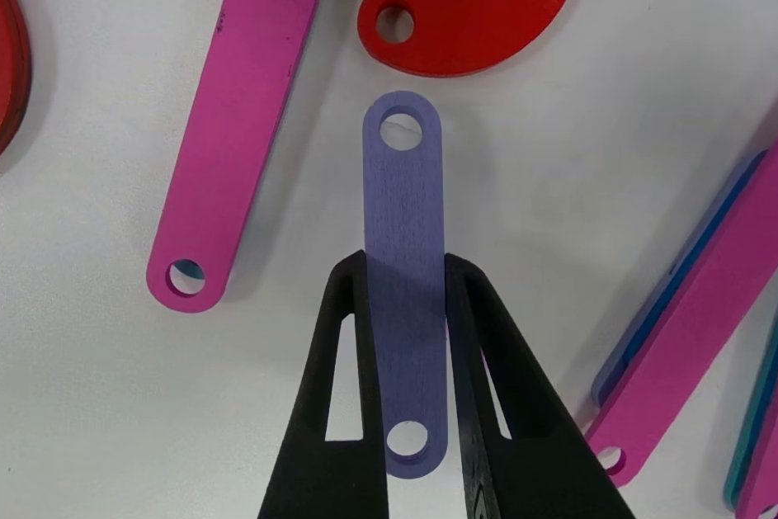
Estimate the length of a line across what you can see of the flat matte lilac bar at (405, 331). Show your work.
Physical size ≈ 9.0 cm
Endpoints: (401, 91), (408, 478)
Size in pixels = sqrt((408 - 401)^2 + (478 - 91)^2) = 387 px
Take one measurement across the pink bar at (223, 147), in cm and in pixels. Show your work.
Physical size ≈ 2.0 cm
Endpoints: (184, 135), (266, 161)
Size in pixels = sqrt((266 - 184)^2 + (161 - 135)^2) = 86 px
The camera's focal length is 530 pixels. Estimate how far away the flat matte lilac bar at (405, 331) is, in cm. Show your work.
Depth = focal length * physical size / size in pixels = 530 * 9.0 / 387 = 12.3 cm
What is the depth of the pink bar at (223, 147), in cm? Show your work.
Depth = focal length * physical size / size in pixels = 530 * 2.0 / 86 = 12.3 cm
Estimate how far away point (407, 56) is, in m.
0.129
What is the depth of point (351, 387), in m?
0.156
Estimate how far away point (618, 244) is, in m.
0.151
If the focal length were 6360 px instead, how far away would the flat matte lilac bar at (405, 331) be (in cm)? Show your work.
Depth = focal length * physical size / size in pixels = 6360 * 9.0 / 387 = 147.9 cm
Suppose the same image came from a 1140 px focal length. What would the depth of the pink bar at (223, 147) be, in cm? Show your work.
Depth = focal length * physical size / size in pixels = 1140 * 2.0 / 86 = 26.5 cm
